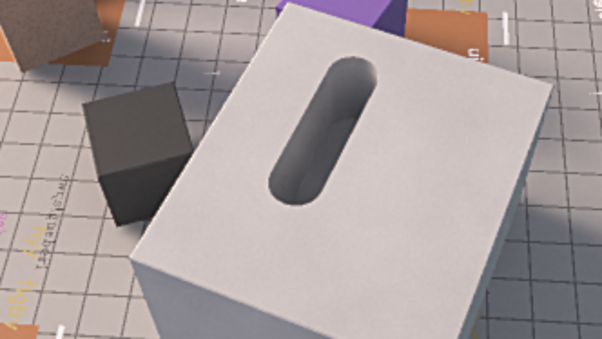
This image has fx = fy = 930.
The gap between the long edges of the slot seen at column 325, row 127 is 1.8 centimeters.
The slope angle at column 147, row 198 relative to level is 90 deg.
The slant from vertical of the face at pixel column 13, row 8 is 0 deg.
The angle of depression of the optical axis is 56 deg.
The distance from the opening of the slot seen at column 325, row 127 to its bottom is 3.6 centimeters.
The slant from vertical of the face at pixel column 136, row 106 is 90 deg.
